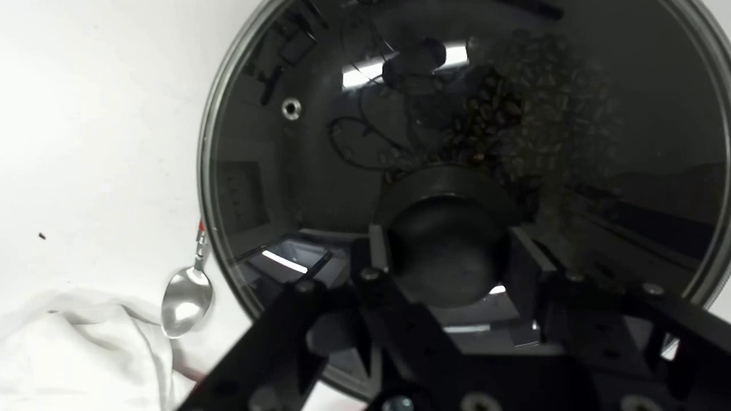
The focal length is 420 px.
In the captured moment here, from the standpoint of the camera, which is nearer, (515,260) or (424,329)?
(424,329)

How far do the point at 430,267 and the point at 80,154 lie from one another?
324 mm

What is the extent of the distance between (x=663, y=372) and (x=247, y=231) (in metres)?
0.194

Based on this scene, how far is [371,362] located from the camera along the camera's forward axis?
0.111 metres

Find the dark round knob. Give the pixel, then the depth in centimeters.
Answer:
(448, 257), 15.8 centimeters

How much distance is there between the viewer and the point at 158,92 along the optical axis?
316 millimetres

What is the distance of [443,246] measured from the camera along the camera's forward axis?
15.8cm

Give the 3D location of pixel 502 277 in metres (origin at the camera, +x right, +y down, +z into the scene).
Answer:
(0.052, 0.027, 0.160)

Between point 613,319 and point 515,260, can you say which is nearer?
point 613,319

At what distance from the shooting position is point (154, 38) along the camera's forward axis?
0.989 feet

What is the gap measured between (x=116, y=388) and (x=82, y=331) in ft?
0.202

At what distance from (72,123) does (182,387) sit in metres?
0.251

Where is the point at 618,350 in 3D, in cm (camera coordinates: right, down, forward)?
(5.4, 3.1, 8.9)

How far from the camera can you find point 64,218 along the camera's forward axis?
36.8 cm

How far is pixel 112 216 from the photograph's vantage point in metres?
0.360

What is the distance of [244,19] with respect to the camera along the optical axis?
288 millimetres

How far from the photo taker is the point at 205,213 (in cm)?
22.5

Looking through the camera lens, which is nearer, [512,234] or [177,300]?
[512,234]
